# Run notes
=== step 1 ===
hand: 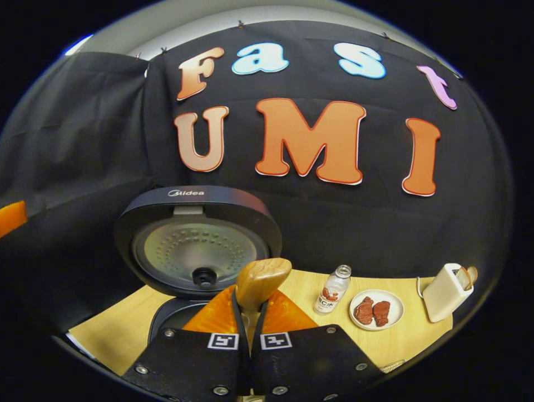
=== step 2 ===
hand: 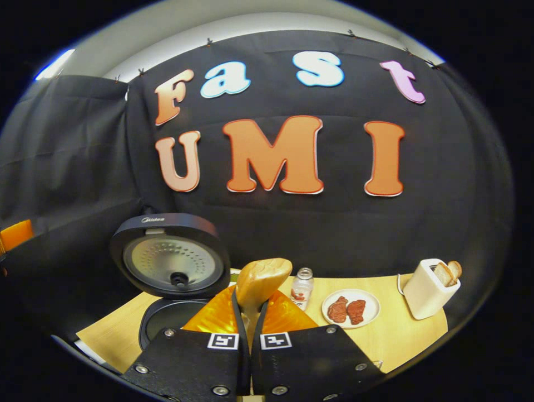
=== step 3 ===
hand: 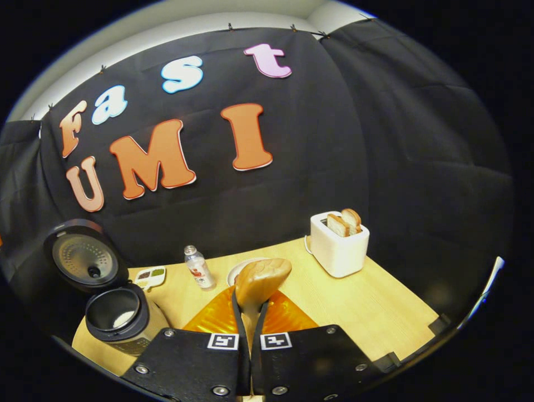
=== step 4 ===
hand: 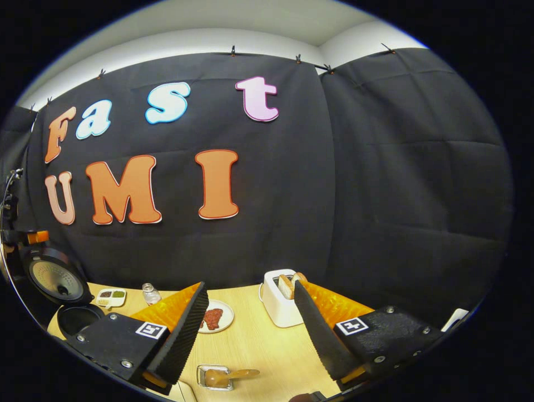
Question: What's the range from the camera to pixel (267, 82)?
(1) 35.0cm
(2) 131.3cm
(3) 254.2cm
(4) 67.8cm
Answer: 4

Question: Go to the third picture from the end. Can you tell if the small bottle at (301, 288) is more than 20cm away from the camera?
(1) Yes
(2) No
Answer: 1

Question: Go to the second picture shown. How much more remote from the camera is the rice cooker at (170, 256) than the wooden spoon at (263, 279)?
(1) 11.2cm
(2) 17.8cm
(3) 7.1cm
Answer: 2

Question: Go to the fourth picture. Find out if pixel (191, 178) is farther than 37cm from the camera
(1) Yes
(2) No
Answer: 1

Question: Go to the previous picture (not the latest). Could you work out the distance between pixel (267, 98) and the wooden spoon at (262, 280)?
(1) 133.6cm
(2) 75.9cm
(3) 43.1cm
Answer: 2

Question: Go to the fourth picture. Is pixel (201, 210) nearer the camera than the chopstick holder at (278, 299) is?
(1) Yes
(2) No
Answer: 2

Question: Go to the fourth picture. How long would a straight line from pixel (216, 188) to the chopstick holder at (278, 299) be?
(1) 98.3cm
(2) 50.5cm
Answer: 2

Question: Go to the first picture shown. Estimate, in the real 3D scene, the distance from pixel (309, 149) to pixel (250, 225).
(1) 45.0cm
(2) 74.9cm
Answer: 1

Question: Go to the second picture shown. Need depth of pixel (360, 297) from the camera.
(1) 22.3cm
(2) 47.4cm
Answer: 2

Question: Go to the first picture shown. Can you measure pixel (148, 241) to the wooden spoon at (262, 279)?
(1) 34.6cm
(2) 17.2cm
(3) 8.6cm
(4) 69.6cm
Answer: 2

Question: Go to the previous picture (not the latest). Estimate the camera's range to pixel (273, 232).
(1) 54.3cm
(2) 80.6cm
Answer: 2

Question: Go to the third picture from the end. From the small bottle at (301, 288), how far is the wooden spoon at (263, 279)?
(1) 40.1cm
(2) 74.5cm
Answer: 1

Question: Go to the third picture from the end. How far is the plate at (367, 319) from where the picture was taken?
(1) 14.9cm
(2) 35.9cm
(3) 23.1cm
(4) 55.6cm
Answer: 2

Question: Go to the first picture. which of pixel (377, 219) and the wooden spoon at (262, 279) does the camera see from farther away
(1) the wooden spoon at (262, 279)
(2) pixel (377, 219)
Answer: 2

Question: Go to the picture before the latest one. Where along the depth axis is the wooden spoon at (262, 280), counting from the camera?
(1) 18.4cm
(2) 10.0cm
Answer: 2

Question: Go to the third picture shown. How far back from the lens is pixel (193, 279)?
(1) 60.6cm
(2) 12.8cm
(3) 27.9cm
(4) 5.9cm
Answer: 1

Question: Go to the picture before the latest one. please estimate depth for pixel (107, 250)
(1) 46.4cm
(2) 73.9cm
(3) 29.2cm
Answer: 3

